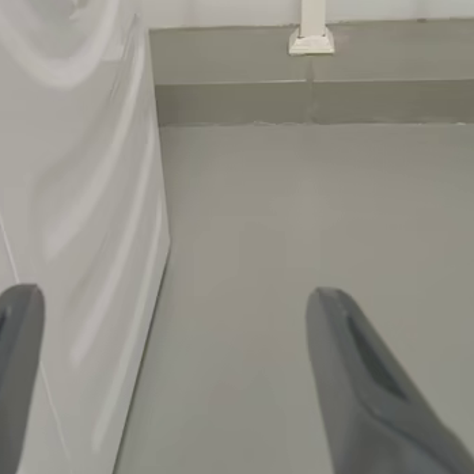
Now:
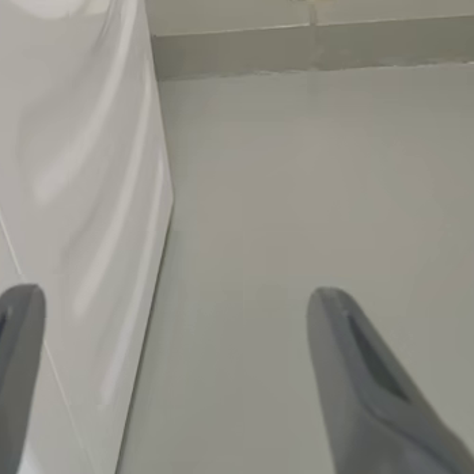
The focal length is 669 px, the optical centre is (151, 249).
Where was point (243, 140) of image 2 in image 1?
[240, 188]
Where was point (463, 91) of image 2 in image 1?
[451, 150]
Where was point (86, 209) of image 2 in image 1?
[89, 258]
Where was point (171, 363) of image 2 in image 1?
[162, 402]
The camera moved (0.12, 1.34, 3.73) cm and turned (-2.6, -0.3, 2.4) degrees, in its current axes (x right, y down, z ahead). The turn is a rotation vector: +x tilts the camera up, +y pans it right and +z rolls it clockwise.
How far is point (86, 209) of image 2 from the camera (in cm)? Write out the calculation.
Same point in image 1: (89, 258)
Lens distortion: small
Without the rotation = (89, 258) rotated by (2.6, 0.3, -2.4) degrees = (92, 230)
Parallax in y = 230 - 209 = 21 px
Pixels from centre = 230 - 249 = -19 px
Depth = (focal length × move down - pixels from centre × move ahead) / parallax = (669 × 1.34 - (-19) × 3.73) / 21 = (896.46 - (-70.87)) / 21 = 967.33 / 21 = 46.1 cm
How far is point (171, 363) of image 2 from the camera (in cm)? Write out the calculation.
Same point in image 1: (162, 402)
Lens distortion: small
Without the rotation = (162, 402) rotated by (2.6, 0.3, -2.4) degrees = (171, 370)
Parallax in y = 370 - 363 = 7 px, too small to triangulate
Depth ≈ 61.1 cm
